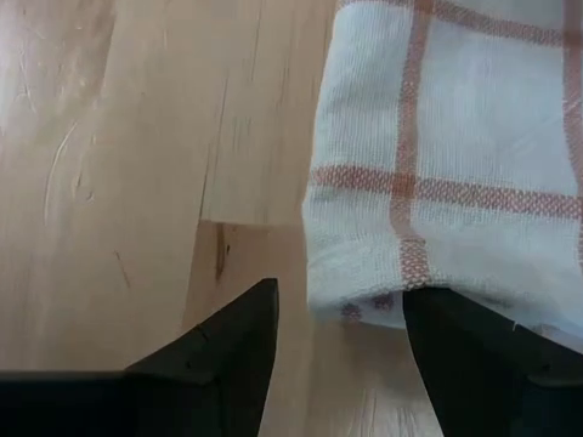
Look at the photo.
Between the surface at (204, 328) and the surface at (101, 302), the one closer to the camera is the surface at (204, 328).
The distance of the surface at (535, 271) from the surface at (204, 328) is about 99 mm.
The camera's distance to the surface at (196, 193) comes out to 140 mm.
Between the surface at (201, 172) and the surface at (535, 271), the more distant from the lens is the surface at (201, 172).
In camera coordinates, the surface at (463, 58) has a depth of 136 mm.
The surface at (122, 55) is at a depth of 151 mm.
